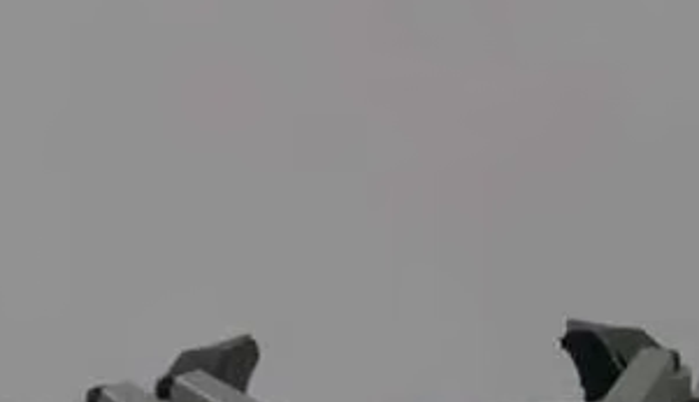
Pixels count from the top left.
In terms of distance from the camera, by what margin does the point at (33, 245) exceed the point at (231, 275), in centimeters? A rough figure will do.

13

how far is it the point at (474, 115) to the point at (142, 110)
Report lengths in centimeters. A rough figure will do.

27

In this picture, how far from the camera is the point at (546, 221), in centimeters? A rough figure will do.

39

